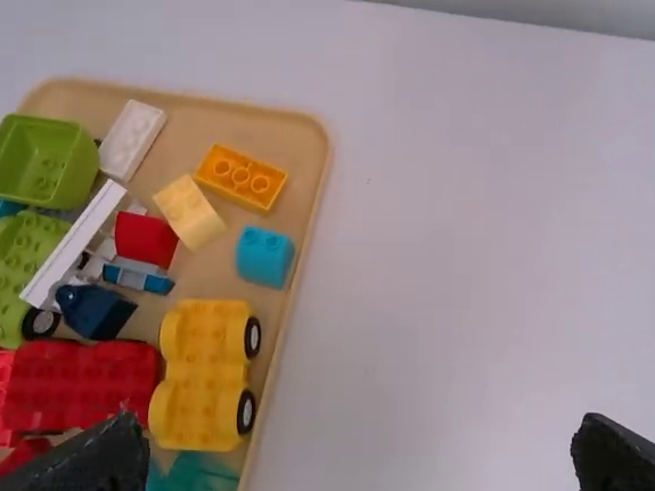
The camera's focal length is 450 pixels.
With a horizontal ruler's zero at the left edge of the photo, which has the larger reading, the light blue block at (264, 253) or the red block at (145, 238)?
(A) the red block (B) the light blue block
B
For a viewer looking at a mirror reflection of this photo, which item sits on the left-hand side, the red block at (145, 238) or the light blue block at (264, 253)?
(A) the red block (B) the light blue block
B
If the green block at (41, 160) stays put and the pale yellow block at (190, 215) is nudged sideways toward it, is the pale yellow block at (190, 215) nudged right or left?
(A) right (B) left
B
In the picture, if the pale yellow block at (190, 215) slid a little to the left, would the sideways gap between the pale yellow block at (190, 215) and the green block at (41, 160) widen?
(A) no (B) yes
A
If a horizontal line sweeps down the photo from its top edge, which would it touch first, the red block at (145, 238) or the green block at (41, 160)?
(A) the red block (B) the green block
B
